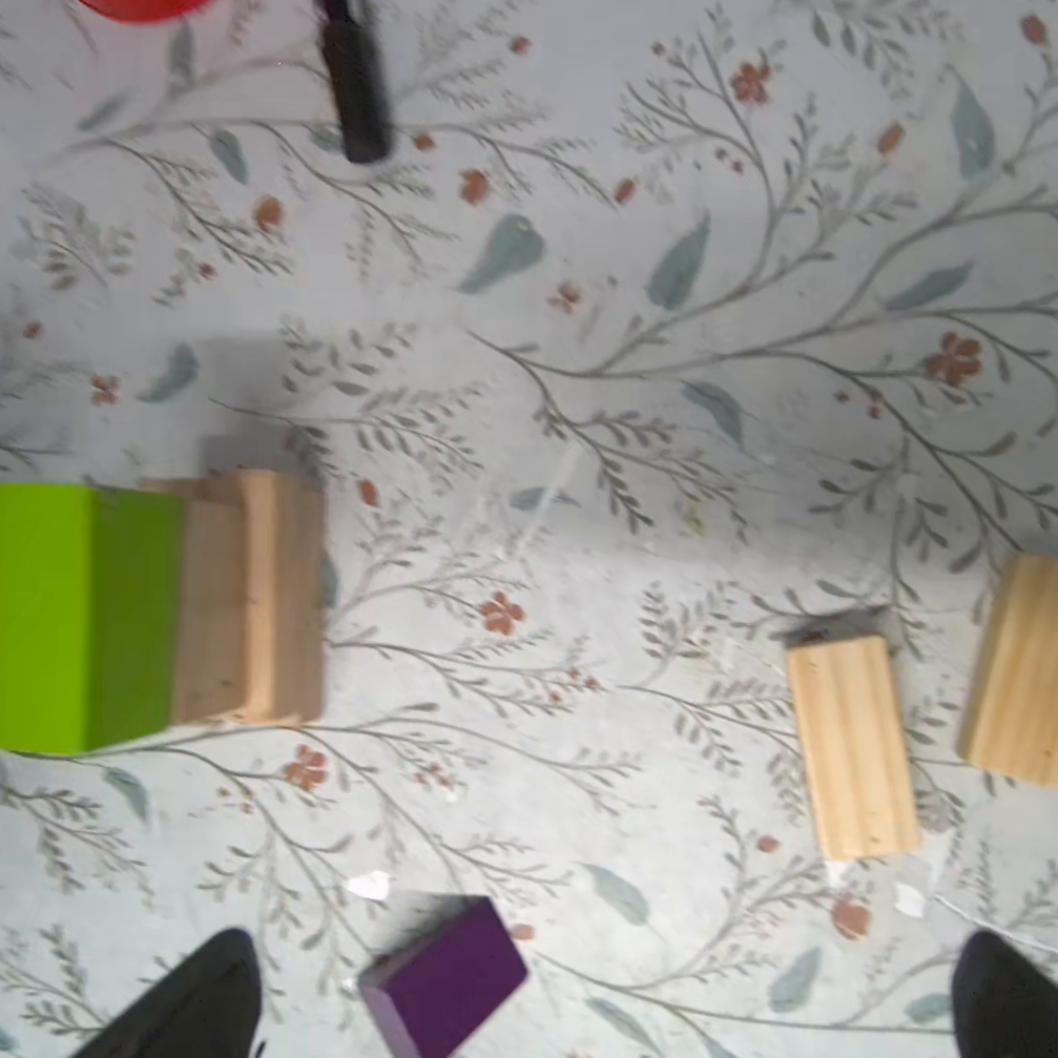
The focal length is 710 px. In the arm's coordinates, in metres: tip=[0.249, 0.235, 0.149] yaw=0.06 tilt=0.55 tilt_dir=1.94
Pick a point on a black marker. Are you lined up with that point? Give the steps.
Black marker: at (347, 45)
Spot straight below the gripper: (678, 755)
Offset right in the image ≈ -0.108 m
Offset up in the image ≈ 0.222 m
Image right, in the arm's axes = (cos(yaw), sin(yaw)) = (cos(0.06), sin(0.06)) = (0.998, 0.060)
Image up, in the arm's axes = (-sin(yaw), cos(yaw)) = (-0.060, 0.998)
Move = offset right × image right + offset up × image up = -0.108 × (0.998, 0.060) + 0.222 × (-0.060, 0.998) = (-0.121, 0.215) m
New position = tip + move = (0.249, 0.235) + (-0.121, 0.215) = (0.128, 0.450) m
Distance to move = √((-0.121)² + 0.215²) = 0.247 m
Lined up (within 0.02 m)? 0.247 ≥ 0.02, so no
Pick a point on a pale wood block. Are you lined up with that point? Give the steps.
Pale wood block: at (845, 689)
Spot straight below the gripper: (678, 755)
Offset right in the image ≈ 0.051 m
Offset up in the image ≈ 0.022 m
Image right, in the arm's axes = (cos(yaw), sin(yaw)) = (cos(0.06), sin(0.06)) = (0.998, 0.060)
Image up, in the arm's axes = (-sin(yaw), cos(yaw)) = (-0.060, 0.998)
Move = offset right × image right + offset up × image up = 0.051 × (0.998, 0.060) + 0.022 × (-0.060, 0.998) = (0.050, 0.025) m
New position = tip + move = (0.249, 0.235) + (0.050, 0.025) = (0.299, 0.260) m
Distance to move = √(0.050² + 0.025²) = 0.056 m
Lined up (within 0.02 m)? 0.056 ≥ 0.02, so no
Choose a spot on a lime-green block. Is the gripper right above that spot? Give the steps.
Lime-green block: at (81, 548)
Spot straight below the gripper: (678, 755)
Offset right in the image ≈ -0.132 m
Offset up in the image ≈ 0.058 m
Image right, in the arm's axes = (cos(yaw), sin(yaw)) = (cos(0.06), sin(0.06)) = (0.998, 0.060)
Image up, in the arm's axes = (-sin(yaw), cos(yaw)) = (-0.060, 0.998)
Move = offset right × image right + offset up × image up = -0.132 × (0.998, 0.060) + 0.058 × (-0.060, 0.998) = (-0.135, 0.050) m
New position = tip + move = (0.249, 0.235) + (-0.135, 0.050) = (0.114, 0.285) m
Distance to move = √((-0.135)² + 0.050²) = 0.144 m
Lined up (within 0.02 m)? 0.144 ≥ 0.02, so no
